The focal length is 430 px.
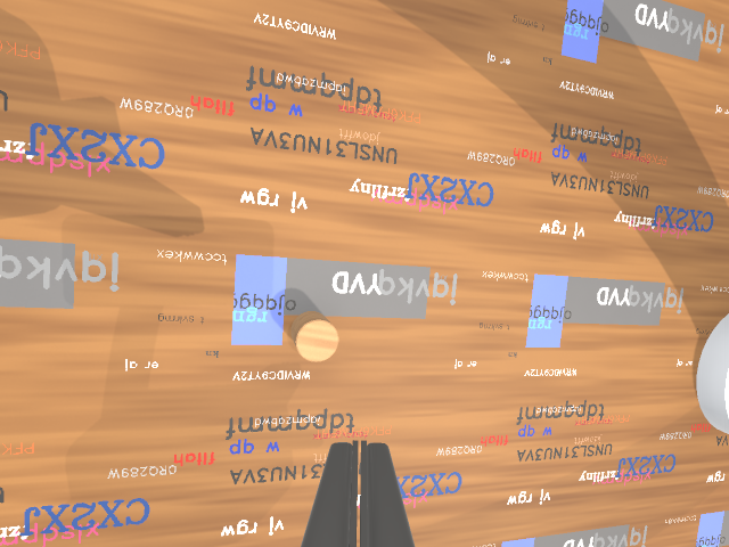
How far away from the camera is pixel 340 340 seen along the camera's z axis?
20.5 centimetres

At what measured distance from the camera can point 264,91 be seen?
0.184m

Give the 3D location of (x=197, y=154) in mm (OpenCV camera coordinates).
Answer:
(-70, -50, 179)

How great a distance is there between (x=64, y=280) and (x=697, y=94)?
1.121 feet

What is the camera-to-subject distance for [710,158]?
0.843ft

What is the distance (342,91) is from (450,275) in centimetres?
10.2

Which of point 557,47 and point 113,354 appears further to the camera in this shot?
point 557,47

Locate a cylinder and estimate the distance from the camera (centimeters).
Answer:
(314,336), 18.1 centimeters

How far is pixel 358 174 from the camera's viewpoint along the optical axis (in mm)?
199

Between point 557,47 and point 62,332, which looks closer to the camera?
point 62,332

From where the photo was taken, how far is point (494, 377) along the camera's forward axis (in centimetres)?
23.2

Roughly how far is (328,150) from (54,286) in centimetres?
12.6

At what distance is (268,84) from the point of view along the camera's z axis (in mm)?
184

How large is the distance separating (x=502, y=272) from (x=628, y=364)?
0.348ft

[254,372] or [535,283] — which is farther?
[535,283]

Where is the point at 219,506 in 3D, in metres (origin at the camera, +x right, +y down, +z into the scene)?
(-0.067, 0.108, 0.198)

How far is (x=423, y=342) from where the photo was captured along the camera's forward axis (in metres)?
0.218

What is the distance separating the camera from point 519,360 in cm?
23.5
